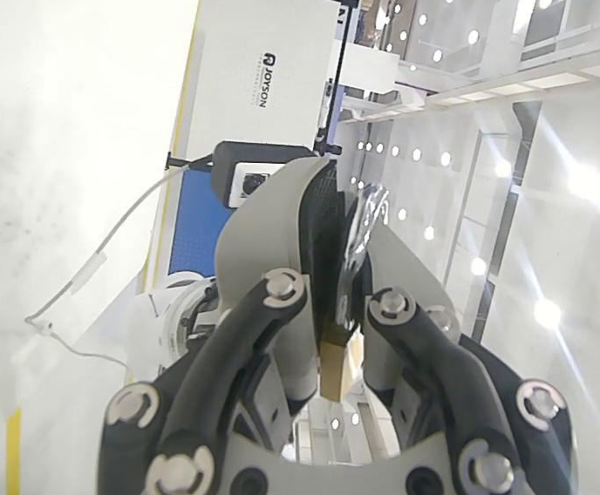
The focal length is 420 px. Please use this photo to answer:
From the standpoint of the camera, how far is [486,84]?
6.522 metres

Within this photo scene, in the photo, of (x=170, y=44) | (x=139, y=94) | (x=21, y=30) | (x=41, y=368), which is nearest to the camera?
(x=21, y=30)

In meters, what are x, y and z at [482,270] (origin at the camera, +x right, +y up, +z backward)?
(3.269, -0.431, -7.250)

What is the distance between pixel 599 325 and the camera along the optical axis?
227.39 inches

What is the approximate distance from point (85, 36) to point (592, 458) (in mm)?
7774

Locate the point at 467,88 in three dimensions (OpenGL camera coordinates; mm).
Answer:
(2921, 2766, -6763)

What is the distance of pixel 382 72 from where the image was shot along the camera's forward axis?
705.8 centimetres

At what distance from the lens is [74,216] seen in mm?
422

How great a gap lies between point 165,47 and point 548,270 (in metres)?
7.193

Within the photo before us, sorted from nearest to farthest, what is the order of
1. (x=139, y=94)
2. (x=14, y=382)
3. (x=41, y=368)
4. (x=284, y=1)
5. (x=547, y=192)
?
1. (x=14, y=382)
2. (x=41, y=368)
3. (x=139, y=94)
4. (x=284, y=1)
5. (x=547, y=192)

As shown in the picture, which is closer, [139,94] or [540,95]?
[139,94]

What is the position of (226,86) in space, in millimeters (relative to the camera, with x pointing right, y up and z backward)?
(-568, 1228, -3148)

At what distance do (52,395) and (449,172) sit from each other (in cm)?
708.5

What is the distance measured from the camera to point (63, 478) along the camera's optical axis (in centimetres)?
275.3

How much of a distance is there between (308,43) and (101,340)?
2.526 meters

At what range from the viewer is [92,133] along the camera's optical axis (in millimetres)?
412

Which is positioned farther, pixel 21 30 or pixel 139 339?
pixel 139 339

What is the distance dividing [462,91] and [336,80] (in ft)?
15.628

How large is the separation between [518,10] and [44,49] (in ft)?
24.983

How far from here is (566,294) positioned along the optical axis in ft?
20.156

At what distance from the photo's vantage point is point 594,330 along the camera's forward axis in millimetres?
5831

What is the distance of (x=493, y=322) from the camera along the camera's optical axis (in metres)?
7.147

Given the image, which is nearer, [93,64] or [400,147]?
[93,64]
